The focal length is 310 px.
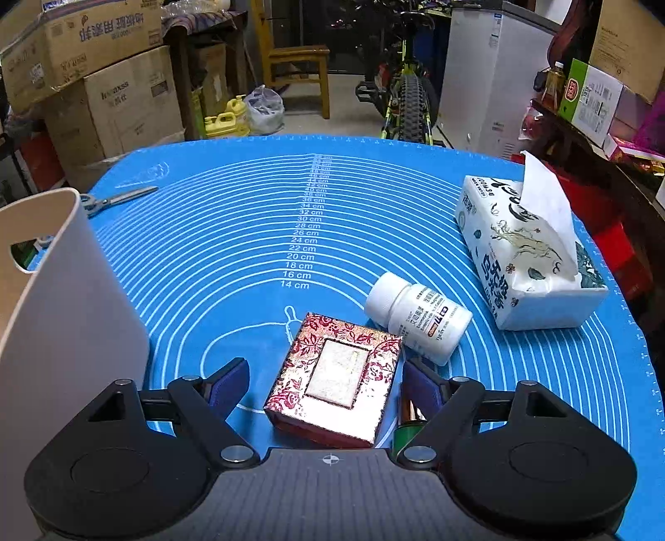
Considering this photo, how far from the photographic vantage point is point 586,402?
0.520 ft

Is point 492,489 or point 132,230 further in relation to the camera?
point 132,230

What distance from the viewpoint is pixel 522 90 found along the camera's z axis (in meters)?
0.854

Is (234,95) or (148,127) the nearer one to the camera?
(148,127)

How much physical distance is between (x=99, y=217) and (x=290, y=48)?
1.758m

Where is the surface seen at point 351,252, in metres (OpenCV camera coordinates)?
(0.015, -0.033, 0.246)

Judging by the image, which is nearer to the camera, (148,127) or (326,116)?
(148,127)

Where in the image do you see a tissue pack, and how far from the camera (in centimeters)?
(528,258), 17.5 centimeters

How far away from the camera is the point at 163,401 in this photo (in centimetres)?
8.1

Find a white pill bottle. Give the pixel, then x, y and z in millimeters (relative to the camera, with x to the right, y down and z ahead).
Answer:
[420,318], at (48, 14, 165)

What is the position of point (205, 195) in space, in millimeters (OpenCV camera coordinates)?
(-135, -105, 302)

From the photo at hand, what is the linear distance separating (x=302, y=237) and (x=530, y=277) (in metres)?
0.179

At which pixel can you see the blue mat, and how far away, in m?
(249,233), 0.261 m

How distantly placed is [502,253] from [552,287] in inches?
1.65

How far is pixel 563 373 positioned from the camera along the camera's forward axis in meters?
0.175

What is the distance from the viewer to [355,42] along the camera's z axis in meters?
2.149

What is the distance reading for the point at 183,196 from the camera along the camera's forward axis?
303 millimetres

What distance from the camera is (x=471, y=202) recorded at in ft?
0.760

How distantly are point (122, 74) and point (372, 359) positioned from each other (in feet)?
3.098

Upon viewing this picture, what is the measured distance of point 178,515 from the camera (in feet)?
0.122
